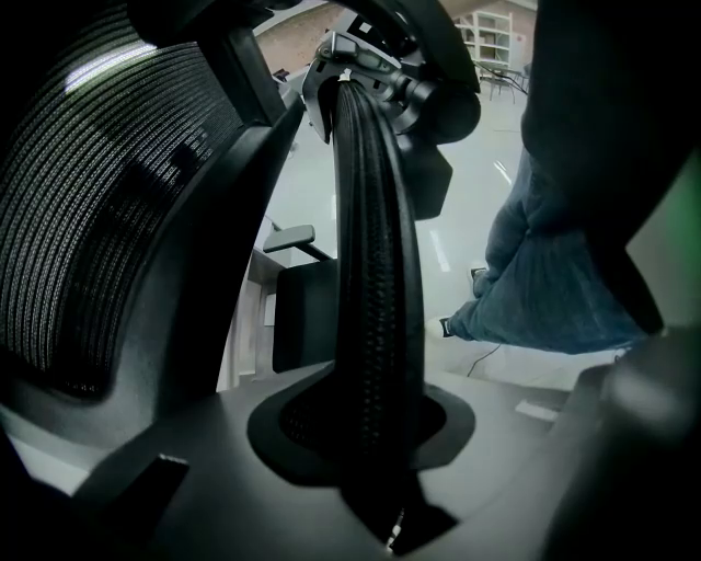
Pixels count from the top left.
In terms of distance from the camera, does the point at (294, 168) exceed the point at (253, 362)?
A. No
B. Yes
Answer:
B.
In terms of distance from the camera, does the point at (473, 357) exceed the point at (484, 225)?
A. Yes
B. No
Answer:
B.
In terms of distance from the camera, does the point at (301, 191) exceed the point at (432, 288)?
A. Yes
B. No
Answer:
A.
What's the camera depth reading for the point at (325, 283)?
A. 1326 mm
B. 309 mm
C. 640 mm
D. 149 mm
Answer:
C.
